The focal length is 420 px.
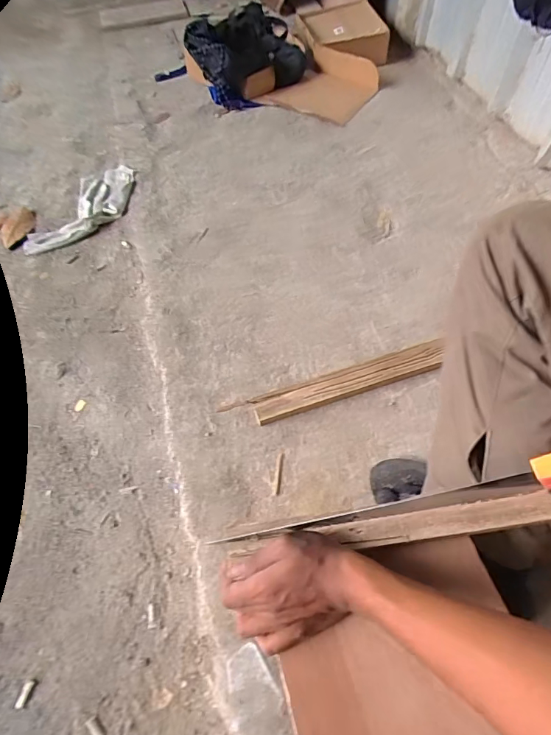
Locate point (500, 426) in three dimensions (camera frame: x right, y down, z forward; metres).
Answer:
(0.241, 0.064, 0.447)

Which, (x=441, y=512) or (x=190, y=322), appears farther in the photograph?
(x=190, y=322)

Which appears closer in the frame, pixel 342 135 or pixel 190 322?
pixel 190 322

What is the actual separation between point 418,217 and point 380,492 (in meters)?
0.717

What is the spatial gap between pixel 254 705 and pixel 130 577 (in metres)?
0.249

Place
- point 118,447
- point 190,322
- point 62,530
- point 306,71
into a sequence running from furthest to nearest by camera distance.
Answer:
point 306,71 > point 190,322 > point 118,447 > point 62,530

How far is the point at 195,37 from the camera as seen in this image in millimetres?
1177

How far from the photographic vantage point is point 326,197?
3.512 feet

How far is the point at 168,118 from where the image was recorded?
1.251 metres

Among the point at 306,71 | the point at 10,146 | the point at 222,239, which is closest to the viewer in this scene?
the point at 222,239

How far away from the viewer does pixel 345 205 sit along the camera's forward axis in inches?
41.24

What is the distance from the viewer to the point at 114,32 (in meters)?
1.458

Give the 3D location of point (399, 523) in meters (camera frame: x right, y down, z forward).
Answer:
(0.127, 0.159, 0.426)

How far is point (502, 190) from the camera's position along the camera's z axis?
109.5 centimetres

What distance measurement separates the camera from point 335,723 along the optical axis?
35.9cm

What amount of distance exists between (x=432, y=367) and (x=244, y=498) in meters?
0.413

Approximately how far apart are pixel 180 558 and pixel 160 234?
0.723m

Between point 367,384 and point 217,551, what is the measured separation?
1.241 feet

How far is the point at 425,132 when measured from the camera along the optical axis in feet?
4.168

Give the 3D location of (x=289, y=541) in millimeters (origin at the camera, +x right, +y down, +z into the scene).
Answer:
(13, 162, 388)

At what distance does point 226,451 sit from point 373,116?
114.6 cm

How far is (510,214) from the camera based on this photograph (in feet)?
1.351

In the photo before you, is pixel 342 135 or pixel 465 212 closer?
pixel 465 212
